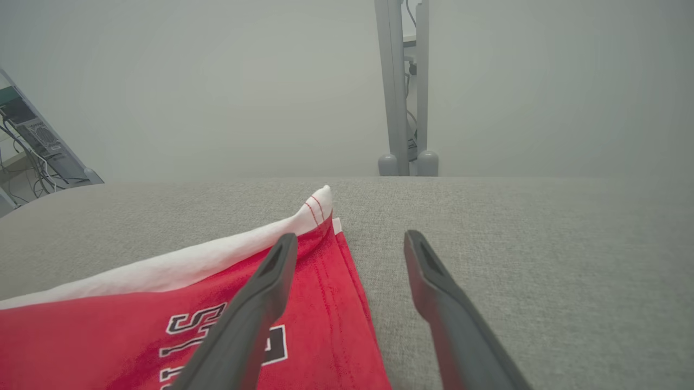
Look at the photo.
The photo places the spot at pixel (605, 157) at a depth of 40.8 cm.
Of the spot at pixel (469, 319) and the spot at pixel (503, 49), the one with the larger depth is the spot at pixel (503, 49).
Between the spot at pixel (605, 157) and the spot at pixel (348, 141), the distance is 42.5 cm.
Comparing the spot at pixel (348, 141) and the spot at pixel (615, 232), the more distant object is the spot at pixel (348, 141).
